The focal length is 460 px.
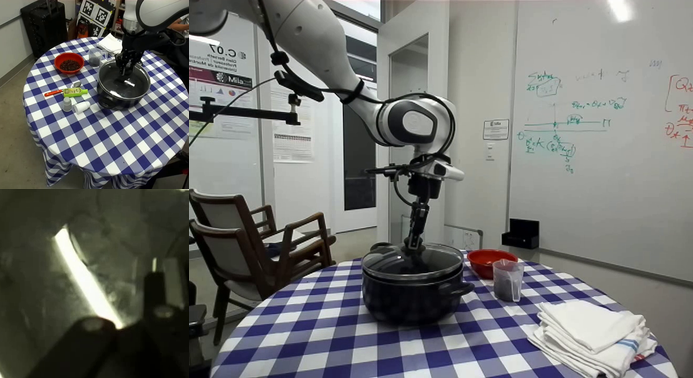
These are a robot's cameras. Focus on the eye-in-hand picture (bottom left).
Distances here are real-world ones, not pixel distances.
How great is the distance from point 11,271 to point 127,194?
0.206 ft

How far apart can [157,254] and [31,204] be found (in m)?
0.06

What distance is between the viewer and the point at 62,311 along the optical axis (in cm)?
21.3

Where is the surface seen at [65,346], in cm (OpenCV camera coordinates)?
(-0.7, 1.5, 11.5)

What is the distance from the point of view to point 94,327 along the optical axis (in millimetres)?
120

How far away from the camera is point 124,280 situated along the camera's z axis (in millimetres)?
204

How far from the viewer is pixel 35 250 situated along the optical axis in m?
0.21

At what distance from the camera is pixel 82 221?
0.673ft

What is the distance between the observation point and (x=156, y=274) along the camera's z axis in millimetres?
157

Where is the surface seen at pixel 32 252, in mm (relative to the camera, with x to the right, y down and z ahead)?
(-27, -14, 212)

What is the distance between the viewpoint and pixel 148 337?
0.406 ft

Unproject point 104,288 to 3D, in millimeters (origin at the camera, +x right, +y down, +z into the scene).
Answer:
(5, 2, 208)

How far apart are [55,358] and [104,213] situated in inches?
4.09

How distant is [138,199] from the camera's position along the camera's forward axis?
0.20 metres

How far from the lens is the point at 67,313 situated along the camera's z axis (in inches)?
8.37
